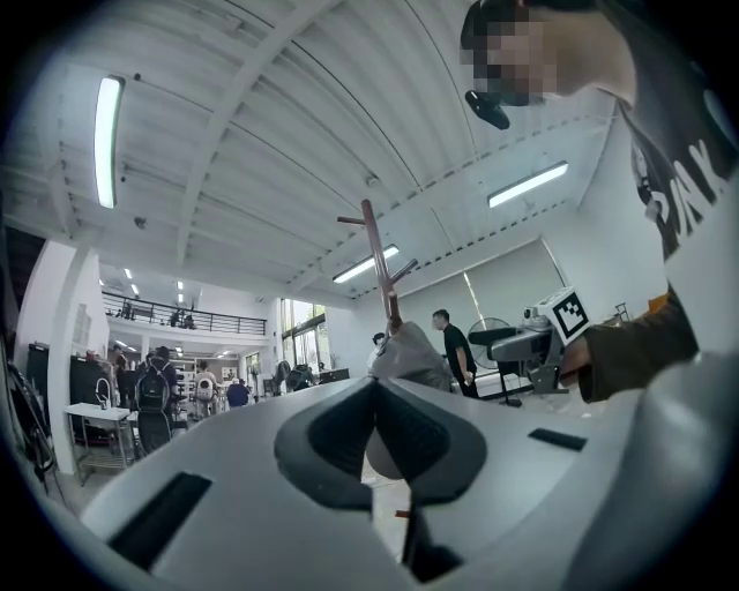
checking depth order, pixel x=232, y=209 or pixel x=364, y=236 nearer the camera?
Pixel x=232, y=209
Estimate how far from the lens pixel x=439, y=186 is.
~1.75 metres
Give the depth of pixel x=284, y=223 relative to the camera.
~1.90 metres
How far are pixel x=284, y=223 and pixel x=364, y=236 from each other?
~1.05 metres
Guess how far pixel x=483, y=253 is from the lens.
~3.12 metres
